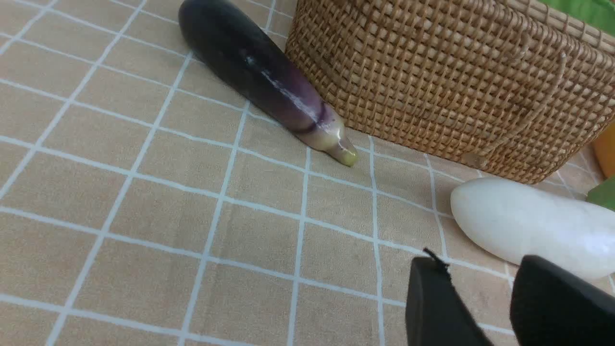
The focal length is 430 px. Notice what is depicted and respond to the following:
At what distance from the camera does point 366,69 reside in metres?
0.29

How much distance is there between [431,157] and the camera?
1.124 ft

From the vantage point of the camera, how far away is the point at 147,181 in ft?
0.74

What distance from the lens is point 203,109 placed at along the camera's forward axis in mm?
279

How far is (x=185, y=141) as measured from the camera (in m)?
0.25

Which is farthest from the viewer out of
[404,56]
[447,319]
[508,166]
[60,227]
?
[508,166]

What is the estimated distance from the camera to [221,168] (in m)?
0.25

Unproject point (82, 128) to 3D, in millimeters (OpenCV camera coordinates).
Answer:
(-121, -26, 232)

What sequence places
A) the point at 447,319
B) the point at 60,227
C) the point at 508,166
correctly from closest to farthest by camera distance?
the point at 447,319 < the point at 60,227 < the point at 508,166

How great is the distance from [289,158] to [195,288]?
0.11 meters

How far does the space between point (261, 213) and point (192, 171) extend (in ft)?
0.15

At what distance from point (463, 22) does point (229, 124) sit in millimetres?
158

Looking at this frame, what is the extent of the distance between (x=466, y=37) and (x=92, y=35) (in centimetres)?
24.1

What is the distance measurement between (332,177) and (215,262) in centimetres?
10.3

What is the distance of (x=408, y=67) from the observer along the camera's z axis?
0.29 m

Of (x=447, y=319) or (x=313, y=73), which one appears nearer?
(x=447, y=319)

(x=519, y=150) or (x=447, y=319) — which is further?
(x=519, y=150)

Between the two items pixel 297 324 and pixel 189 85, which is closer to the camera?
pixel 297 324

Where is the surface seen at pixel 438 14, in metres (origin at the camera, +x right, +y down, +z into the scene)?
(0.077, -0.099, 0.264)

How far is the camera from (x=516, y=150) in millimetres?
327

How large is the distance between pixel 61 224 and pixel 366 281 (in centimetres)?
15.1

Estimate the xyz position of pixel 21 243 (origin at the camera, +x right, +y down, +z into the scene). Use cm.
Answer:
(-11.9, 2.7, 18.0)

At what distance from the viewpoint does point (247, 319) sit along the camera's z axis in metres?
0.20
